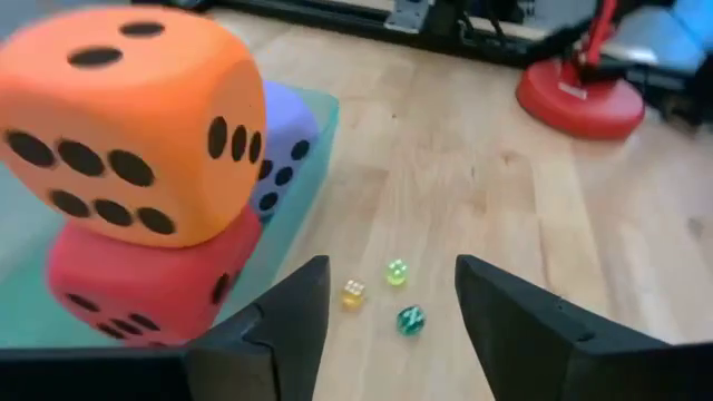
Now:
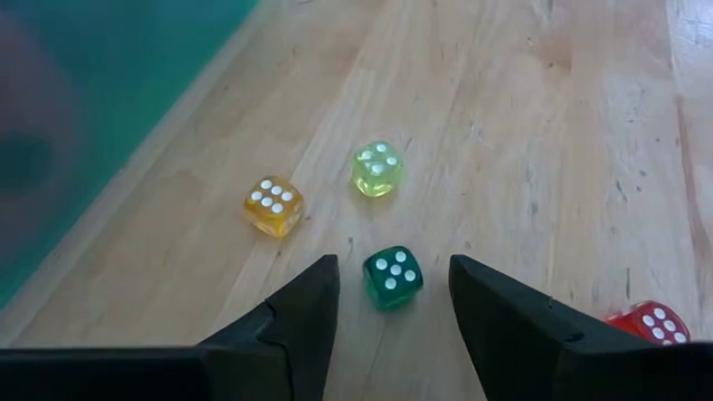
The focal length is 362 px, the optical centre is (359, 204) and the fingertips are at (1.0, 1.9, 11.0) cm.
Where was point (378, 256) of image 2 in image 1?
[404, 310]
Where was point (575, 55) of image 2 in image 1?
[488, 201]
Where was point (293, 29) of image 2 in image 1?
[340, 199]
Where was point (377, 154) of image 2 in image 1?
[396, 265]
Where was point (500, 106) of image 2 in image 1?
[452, 233]
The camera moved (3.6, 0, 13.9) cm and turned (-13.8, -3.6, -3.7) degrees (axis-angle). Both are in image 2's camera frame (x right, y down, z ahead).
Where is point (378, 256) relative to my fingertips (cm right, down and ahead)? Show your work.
Match in image 1: (404, 310)
Lens distortion: small
Without the rotation = (404, 310) rotated by (13.8, 3.6, 3.7) degrees = (421, 224)
Shift in x = 421 − 378 = 43 px
Pixels from centre = 421 − 359 = 62 px
Depth = (focal length × move right − pixels from centre × move ahead) / shift = (362 × 3.6 − 62 × 13.9) / 43 = (1303.2 − 861.8) / 43 = 441.4 / 43 = 10.3 cm
Right of the camera = (x − centre x) × depth / focal length = (378 − 359) × 10.3 / 362 = 0.5 cm
Down from the camera = (y − centre y) × depth / focal length = (256 − 204) × 10.3 / 362 = 1.5 cm
Offset = (right, down, depth) − fingertips = (0.5, 1.5, 10.3) − (1.0, 1.9, 11.0) = (-0.5, -0.4, -0.7) cm
Between the fingers? yes
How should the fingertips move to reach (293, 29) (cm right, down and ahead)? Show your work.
Match in image 1: (340, 199)
Lens distortion: small
Without the rotation = (340, 199) rotated by (13.8, 3.6, 3.7) degrees = (366, 109)
Shift in y = 109 − 29 = 80 px
Pixels from centre = 109 − 204 = -95 px
Depth = (focal length × move down − pixels from centre × move ahead) / shift = (362 × 0 − (-95) × 13.9) / 80 = (0 − (-1320.5)) / 80 = 1320.5 / 80 = 16.5 cm
Right of the camera = (x − centre x) × depth / focal length = (293 − 359) × 16.5 / 362 = -3.0 cm
Down from the camera = (y − centre y) × depth / focal length = (29 − 204) × 16.5 / 362 = -8.0 cm
Offset = (right, down, depth) − fingertips = (-3.0, -8.0, 16.5) − (1.0, 1.9, 11.0) = (-4.0, -9.9, 5.5) cm
Between the fingers? no
